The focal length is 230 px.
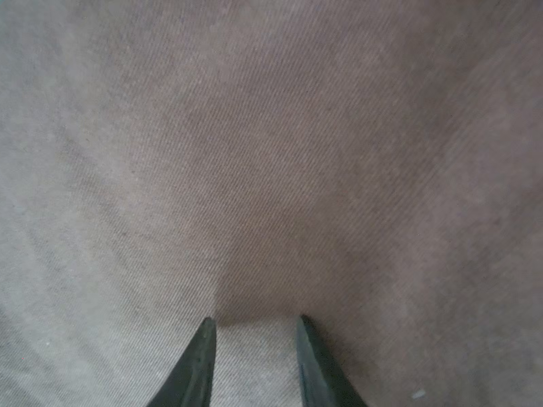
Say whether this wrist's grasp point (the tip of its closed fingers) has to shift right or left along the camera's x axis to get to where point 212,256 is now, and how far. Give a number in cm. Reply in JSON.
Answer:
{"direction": "left", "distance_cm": 1.8}

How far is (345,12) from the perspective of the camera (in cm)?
7.9

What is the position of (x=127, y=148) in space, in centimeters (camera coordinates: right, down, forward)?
(-6.5, -2.3, 9.9)

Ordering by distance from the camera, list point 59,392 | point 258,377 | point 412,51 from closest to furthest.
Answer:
point 412,51 → point 258,377 → point 59,392

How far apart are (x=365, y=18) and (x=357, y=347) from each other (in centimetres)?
11.1

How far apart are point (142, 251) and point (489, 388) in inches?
5.57

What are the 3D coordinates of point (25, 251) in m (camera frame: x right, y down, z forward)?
(-0.136, 0.025, 0.116)

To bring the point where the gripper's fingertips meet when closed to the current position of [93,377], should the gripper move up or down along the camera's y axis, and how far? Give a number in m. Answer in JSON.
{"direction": "down", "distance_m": 0.039}

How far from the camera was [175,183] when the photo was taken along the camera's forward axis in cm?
9.6

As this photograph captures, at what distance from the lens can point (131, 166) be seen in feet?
0.324

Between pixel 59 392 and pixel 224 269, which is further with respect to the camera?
pixel 59 392

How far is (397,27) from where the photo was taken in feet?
0.256

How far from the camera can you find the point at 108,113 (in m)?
0.101

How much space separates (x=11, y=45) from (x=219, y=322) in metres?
0.167

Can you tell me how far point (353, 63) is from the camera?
0.082 meters

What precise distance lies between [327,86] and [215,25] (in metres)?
0.049

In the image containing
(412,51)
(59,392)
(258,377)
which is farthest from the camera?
(59,392)

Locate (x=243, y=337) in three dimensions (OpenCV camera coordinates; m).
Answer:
(-0.013, 0.055, 0.099)

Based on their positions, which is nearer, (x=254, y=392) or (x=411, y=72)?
(x=411, y=72)

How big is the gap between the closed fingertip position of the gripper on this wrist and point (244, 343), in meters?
0.010

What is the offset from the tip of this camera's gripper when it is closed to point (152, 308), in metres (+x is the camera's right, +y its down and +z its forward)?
(-0.048, -0.002, 0.010)

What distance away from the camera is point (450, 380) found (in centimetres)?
8.7

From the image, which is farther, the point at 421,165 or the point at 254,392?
the point at 254,392

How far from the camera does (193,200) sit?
9.6cm

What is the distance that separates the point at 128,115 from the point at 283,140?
72mm

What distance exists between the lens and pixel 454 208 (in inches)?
3.18
